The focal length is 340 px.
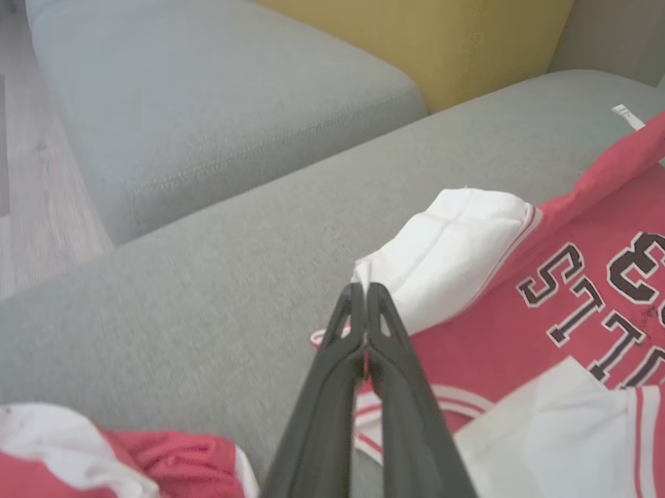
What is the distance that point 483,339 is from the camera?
0.683ft

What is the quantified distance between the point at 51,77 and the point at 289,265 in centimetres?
77.3

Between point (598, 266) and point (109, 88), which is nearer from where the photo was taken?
point (598, 266)

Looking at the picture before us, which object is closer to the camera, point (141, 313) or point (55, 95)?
point (141, 313)

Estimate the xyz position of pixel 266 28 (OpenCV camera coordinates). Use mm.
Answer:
(-139, -469, 745)

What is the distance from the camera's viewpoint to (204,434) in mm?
192

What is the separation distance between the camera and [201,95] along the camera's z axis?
0.529 m

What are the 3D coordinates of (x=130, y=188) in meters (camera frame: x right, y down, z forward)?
(-0.249, -0.075, 0.444)

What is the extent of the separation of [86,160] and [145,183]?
0.130 metres

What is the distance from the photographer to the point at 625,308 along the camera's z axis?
22.1 centimetres

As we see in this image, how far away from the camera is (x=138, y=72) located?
0.601 meters

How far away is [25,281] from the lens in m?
0.774

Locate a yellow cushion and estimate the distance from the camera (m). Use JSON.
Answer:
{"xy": [447, 42], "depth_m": 0.590}

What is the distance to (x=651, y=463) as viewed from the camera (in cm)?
15.6

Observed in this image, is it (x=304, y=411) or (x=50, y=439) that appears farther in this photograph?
(x=50, y=439)

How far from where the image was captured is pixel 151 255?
0.299 meters

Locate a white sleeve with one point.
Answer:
(453, 250)

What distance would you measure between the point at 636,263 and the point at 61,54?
1.028 meters

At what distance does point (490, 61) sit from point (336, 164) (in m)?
0.437
